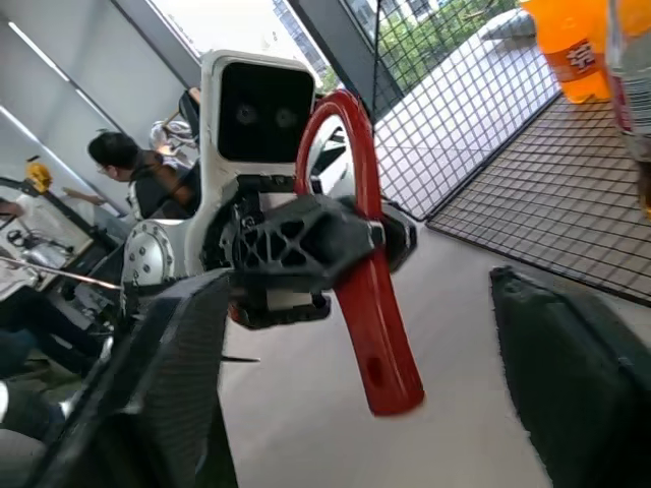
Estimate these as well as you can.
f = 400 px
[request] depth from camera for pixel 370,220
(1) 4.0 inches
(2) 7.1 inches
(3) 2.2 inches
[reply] (1)
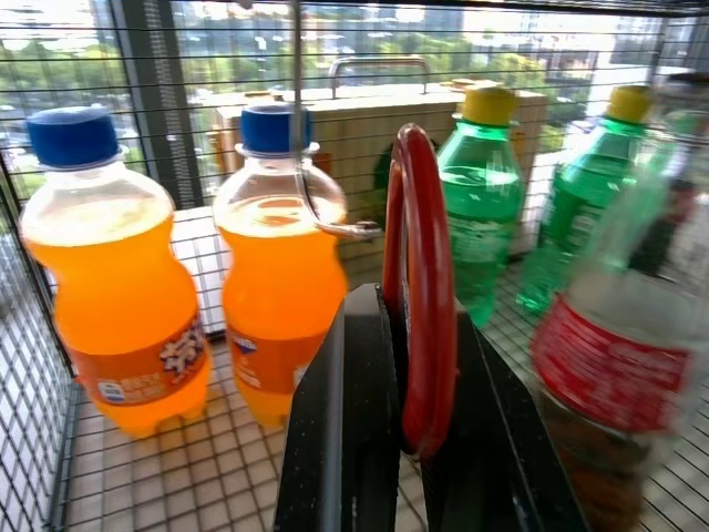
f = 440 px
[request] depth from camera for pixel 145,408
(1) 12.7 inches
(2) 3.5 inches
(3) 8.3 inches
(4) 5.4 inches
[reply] (3)
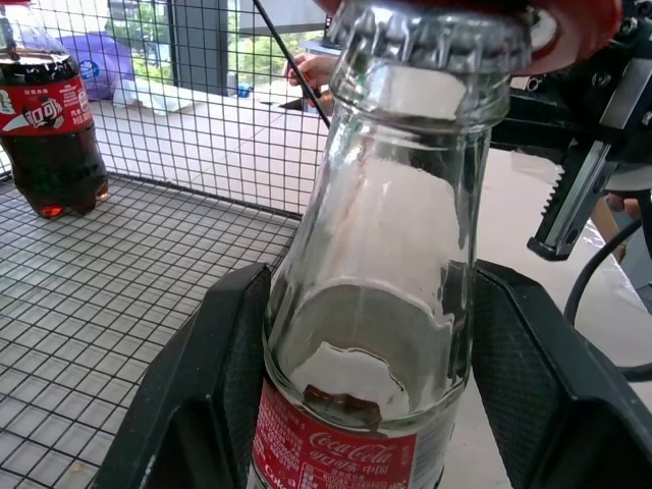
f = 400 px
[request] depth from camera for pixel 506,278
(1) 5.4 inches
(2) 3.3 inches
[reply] (2)
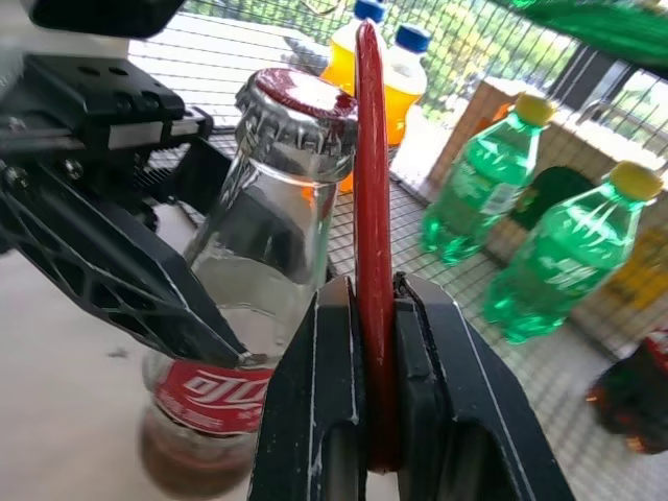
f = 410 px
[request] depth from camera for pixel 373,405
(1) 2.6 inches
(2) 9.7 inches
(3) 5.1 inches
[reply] (1)
